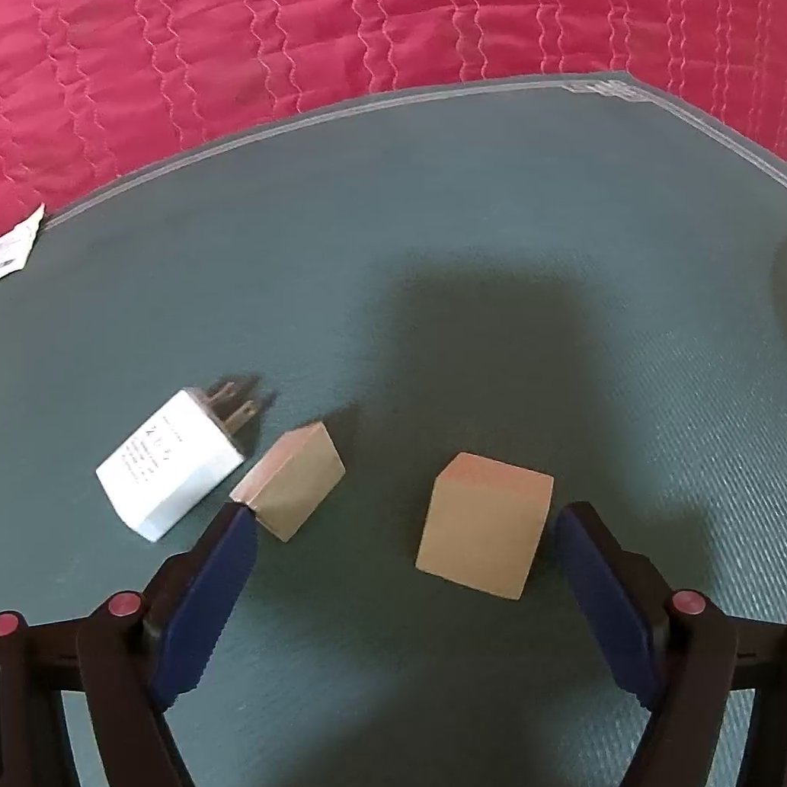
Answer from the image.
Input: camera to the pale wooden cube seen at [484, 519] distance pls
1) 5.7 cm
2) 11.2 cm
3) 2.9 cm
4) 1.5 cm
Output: 2)
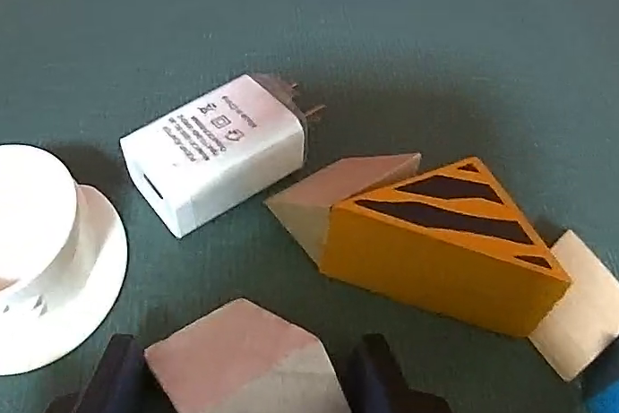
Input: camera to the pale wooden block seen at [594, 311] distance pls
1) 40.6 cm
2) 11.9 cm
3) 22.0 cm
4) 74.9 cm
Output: 2)
